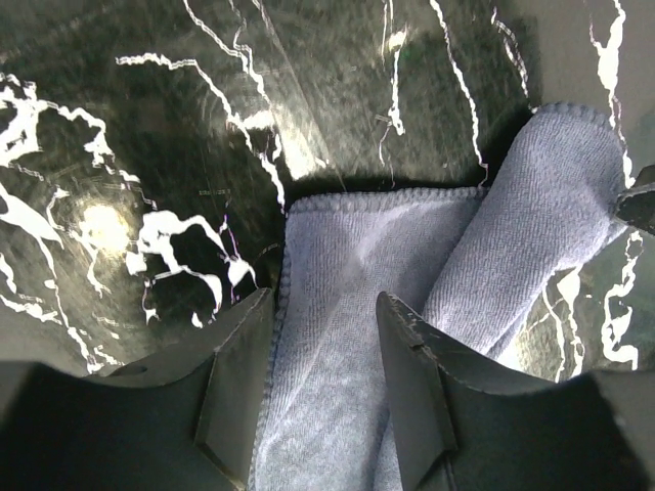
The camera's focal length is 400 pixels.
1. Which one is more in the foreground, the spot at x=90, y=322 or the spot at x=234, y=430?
spot at x=234, y=430
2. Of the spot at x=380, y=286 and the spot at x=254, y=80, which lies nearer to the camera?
spot at x=254, y=80
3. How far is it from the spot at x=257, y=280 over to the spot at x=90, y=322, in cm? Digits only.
5.8
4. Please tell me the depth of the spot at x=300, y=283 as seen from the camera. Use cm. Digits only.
14.3
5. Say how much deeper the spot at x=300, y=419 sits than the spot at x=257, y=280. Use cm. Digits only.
2.7
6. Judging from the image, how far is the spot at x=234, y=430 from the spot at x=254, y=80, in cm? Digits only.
10.0
